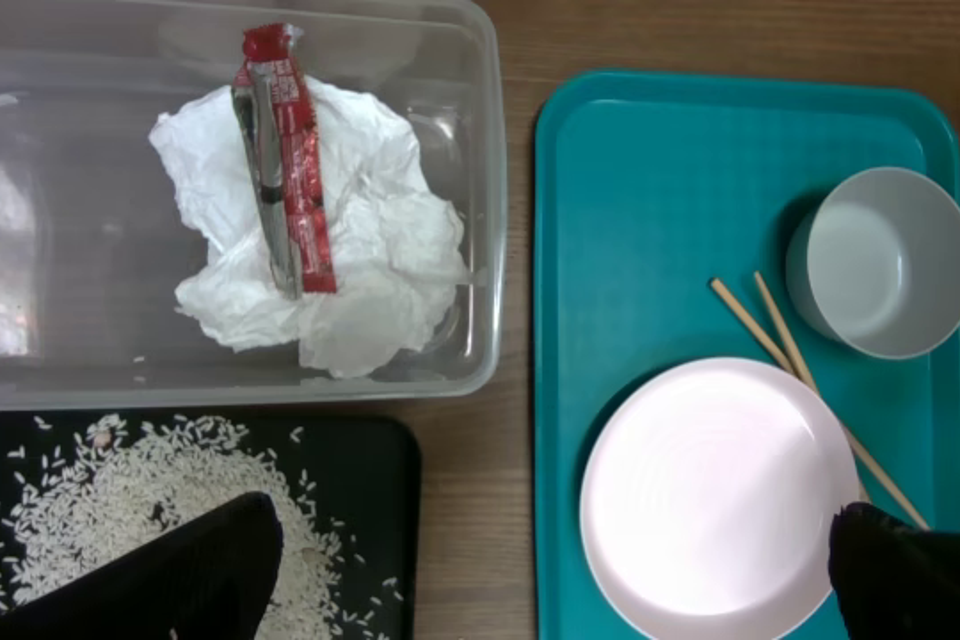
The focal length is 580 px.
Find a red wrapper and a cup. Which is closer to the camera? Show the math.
Red wrapper: pixel (269, 41), depth ≈ 25.2 cm
Cup: pixel (882, 267), depth ≈ 40.4 cm
Comparison: 25.2 < 40.4
Closer: red wrapper
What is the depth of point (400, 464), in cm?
35.2
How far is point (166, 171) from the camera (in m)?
0.337
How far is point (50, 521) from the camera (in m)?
0.322
